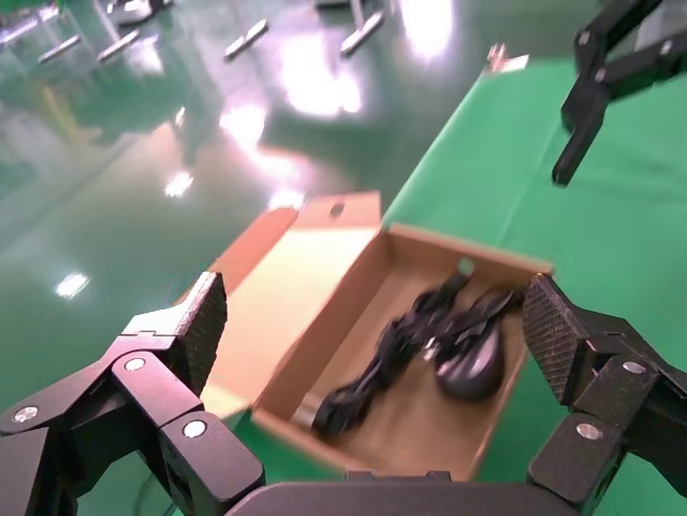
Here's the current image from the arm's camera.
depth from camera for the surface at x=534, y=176 roughly 616 millimetres
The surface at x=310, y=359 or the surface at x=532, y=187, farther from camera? the surface at x=532, y=187
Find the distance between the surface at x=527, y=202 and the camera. roughly 588 millimetres
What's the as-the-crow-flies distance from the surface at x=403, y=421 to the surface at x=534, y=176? roughly 385 millimetres
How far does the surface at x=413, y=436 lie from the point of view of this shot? roughly 392 millimetres
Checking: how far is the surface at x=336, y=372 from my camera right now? roughly 449 millimetres
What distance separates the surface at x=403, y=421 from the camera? roughly 402 millimetres
